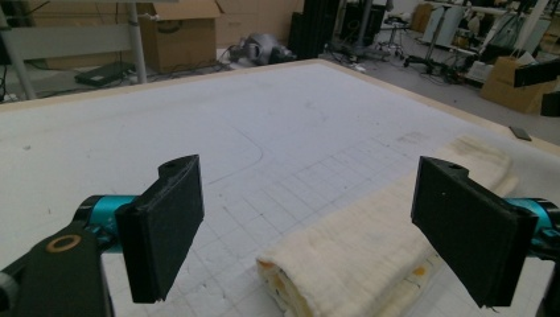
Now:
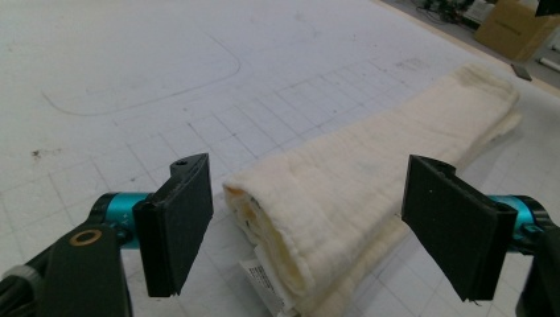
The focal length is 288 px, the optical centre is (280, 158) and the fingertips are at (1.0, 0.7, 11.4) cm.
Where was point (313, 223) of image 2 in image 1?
[331, 289]
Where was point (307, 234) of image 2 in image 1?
[326, 298]
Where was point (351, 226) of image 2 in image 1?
[364, 290]
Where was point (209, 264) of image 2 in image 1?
out of view
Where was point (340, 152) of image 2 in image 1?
[351, 225]
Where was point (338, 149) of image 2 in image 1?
[349, 223]
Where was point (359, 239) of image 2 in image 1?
[371, 302]
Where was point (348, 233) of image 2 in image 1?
[361, 296]
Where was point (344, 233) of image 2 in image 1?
[357, 296]
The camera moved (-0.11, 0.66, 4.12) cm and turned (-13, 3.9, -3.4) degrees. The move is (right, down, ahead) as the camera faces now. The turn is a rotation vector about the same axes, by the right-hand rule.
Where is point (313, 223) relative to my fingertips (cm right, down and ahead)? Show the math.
Match in image 1: (331, 289)
Lens distortion: small
Corrected for the turn = (331, 289) rotated by (13, -3.9, 3.4) degrees = (303, 218)
Parallax in x = 303 − 313 = -10 px
Pixels from centre = 303 − 280 = 23 px
Depth = (focal length × move right − pixels from centre × move ahead) / parallax = (288 × (-0.11) − 23 × 4.12) / (-10) = (-31.68 − 94.76) / (-10) = -126.44 / (-10) = 12.6 cm
Right of the camera = (x − centre x) × depth / focal length = (313 − 280) × 12.6 / 288 = 1.4 cm
Down from the camera = (y − centre y) × depth / focal length = (223 − 158) × 12.6 / 288 = 2.8 cm
From the fingertips = (right, down, depth) − fingertips = (1.4, 2.8, 12.6) − (1.0, 0.7, 11.4) = (0.4, 2.1, 1.2) cm
Is that point where the fingertips would close? no
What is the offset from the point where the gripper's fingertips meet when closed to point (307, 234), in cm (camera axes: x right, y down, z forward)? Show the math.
Match in image 1: (326, 298)
Lens distortion: small, but the parallax is too slight for a reliable depth
Estimated depth ≈ 11.9 cm
Right of the camera = (x − centre x) × depth / focal length = (307 − 280) × 11.9 / 288 = 1.1 cm
Down from the camera = (y − centre y) × depth / focal length = (234 − 158) × 11.9 / 288 = 3.1 cm
From the fingertips = (right, down, depth) − fingertips = (1.1, 3.1, 11.9) − (1.0, 0.7, 11.4) = (0.1, 2.4, 0.5) cm
Is that point where the fingertips would close? no
